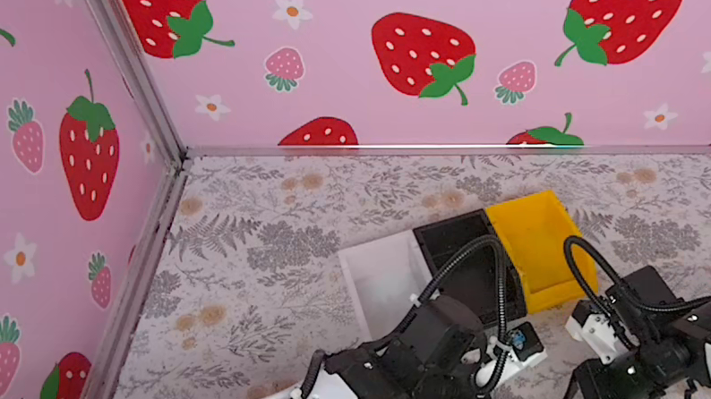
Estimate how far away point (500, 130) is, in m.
1.24
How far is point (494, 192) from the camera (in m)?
1.17
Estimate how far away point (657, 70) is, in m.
1.14
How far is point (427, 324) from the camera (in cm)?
63.8
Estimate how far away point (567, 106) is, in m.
1.20
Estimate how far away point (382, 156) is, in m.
1.23
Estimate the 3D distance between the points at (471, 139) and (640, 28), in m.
0.37
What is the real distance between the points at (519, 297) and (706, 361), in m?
0.38
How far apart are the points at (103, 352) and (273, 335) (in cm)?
27.7
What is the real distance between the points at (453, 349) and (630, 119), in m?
0.74
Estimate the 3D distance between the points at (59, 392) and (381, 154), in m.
0.64
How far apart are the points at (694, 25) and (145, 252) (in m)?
1.02
